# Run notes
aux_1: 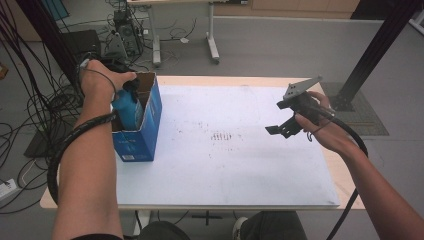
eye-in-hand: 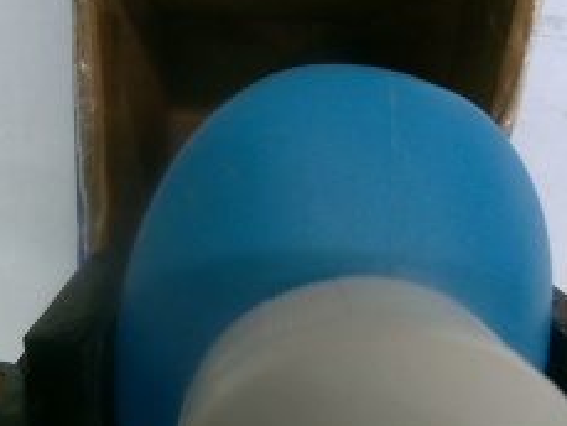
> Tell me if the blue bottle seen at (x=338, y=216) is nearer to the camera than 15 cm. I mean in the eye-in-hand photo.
yep
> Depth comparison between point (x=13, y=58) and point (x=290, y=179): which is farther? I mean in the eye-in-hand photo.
point (x=13, y=58)
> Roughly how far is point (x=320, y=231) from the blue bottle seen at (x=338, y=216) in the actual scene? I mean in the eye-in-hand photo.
0.4 cm
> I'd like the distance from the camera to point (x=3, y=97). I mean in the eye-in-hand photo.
26.6 cm
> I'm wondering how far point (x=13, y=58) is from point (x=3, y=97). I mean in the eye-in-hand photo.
2.1 cm
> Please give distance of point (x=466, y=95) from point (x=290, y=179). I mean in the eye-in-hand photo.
7.9 cm
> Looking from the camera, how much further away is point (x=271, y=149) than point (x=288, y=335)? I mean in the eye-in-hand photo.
2.3 cm
